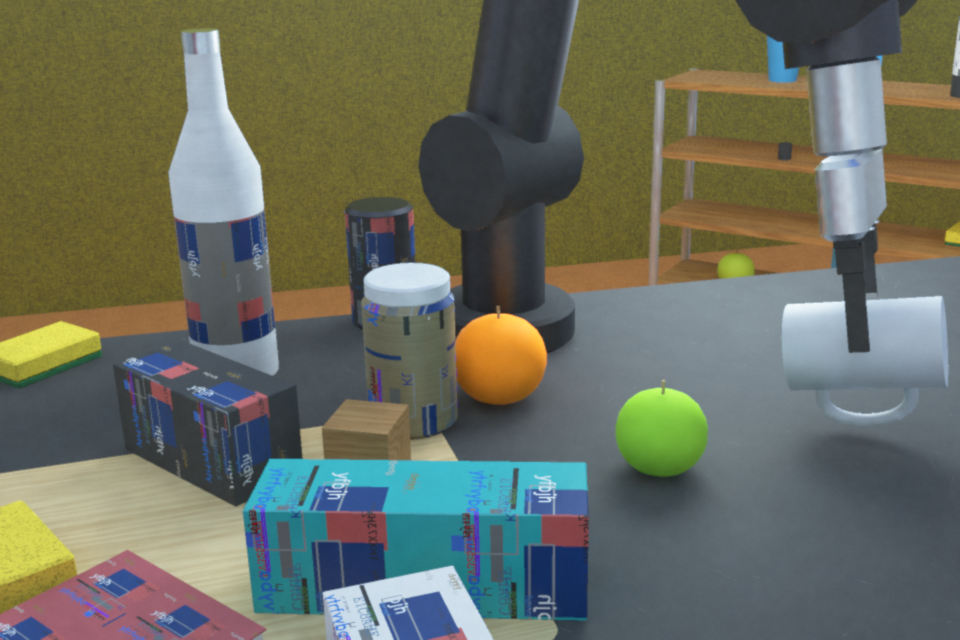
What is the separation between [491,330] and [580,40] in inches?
101.39

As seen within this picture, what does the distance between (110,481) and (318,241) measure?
2.56 m

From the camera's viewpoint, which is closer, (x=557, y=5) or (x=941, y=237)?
(x=557, y=5)

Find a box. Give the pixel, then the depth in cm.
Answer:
(207, 418), 76.7 cm

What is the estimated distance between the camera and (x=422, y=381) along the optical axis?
0.85 m

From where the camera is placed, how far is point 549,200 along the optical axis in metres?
1.02

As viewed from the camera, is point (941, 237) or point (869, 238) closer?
point (869, 238)

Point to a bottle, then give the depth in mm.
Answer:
[220,220], 919 mm

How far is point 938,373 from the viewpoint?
30.92 inches

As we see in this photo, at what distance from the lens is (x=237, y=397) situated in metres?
0.78

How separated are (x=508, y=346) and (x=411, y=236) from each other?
22.9 cm

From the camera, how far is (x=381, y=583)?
0.54 meters

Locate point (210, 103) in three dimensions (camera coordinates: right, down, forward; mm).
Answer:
(-221, -178, 907)

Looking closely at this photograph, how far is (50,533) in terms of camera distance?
68.4cm

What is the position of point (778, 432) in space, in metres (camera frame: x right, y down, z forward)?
(0.234, 0.088, 0.867)

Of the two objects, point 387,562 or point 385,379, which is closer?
point 387,562

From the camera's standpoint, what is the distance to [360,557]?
64.0 centimetres

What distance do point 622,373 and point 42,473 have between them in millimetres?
484

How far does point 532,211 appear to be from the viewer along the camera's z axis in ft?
3.29
